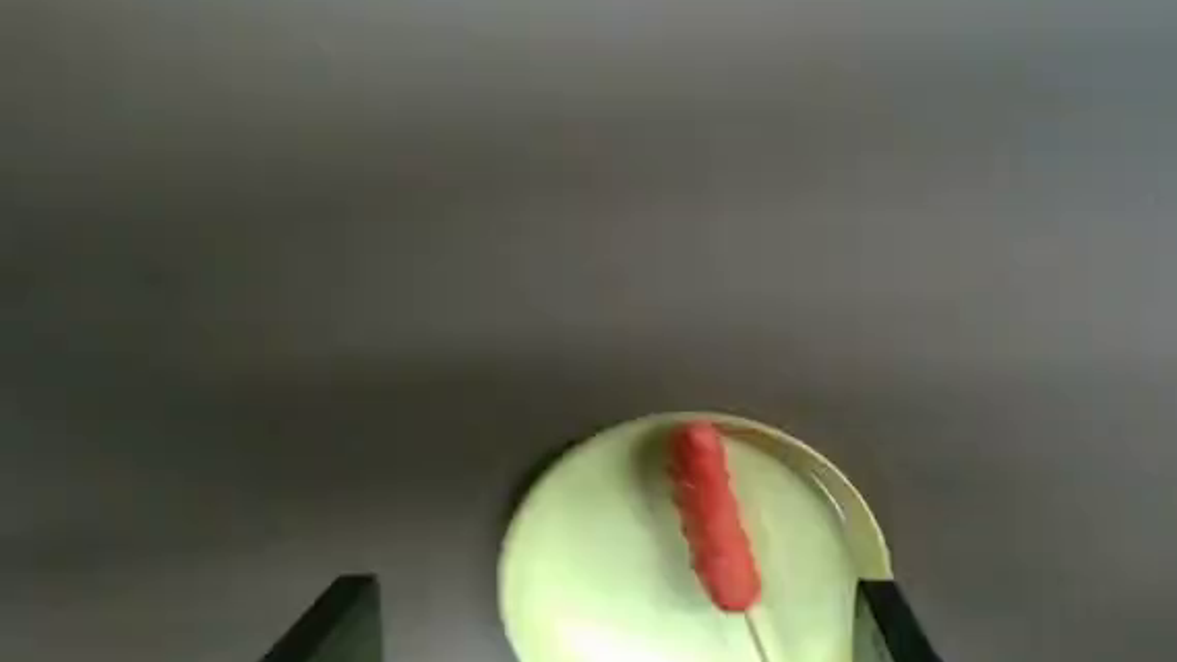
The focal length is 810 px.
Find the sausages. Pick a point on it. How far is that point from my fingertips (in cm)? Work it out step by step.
Where the fingertips would meet: pixel (623, 592), depth ~ 15.6 cm
Sausages: pixel (714, 518), depth ~ 35.9 cm
Forward = object depth - fingertip depth = 35.9 - 15.6 = 20.3 cm
Right of the fingertips ~ 3.0 cm
Down from the fingertips ~ 3.2 cm
Distance = sqrt(forward**2 + right**2 + down**2) = sqrt(20.3**2 + 3.0**2 + 3.2**2) = 20.8 cm
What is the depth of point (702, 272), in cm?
36.3
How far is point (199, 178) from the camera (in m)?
0.361
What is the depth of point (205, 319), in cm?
37.6
